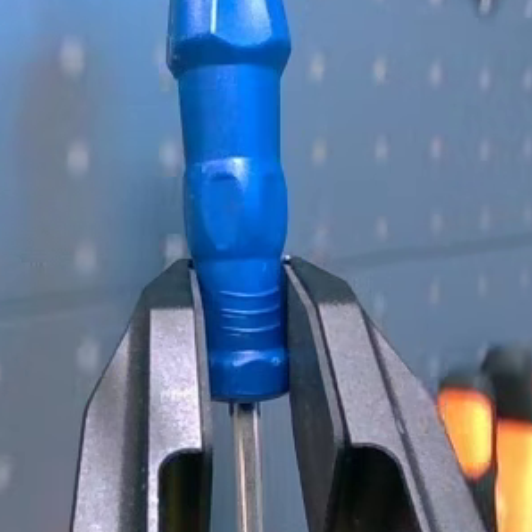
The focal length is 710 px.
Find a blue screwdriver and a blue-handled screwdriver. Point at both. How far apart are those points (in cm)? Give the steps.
Blue screwdriver: at (231, 120), depth ≈ 11.5 cm
Blue-handled screwdriver: at (231, 174), depth ≈ 11.5 cm
Difference across the image ≈ 0.9 cm
Depth difference = 11.5 - 11.5 = 0.0 cm
Straight-line distance = sqrt(difference across the image^2 + depth difference^2) = sqrt(0.9^2 + 0.0^2) = 0.9 cm
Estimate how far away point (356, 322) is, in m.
0.102
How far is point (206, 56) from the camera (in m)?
0.114
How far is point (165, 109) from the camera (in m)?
0.187
